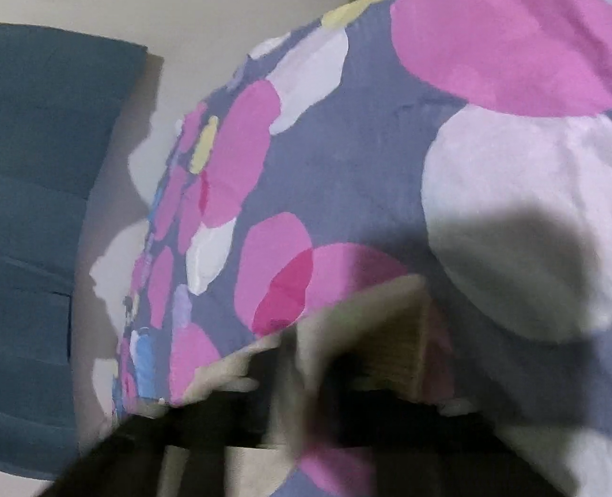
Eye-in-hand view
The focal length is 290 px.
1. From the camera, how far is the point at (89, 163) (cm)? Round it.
54 centimetres
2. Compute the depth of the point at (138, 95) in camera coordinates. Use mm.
601 millimetres
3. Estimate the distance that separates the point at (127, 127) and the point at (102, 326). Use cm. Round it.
59 centimetres
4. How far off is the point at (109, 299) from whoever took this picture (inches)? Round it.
28 inches
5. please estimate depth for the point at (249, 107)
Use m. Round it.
0.28 metres
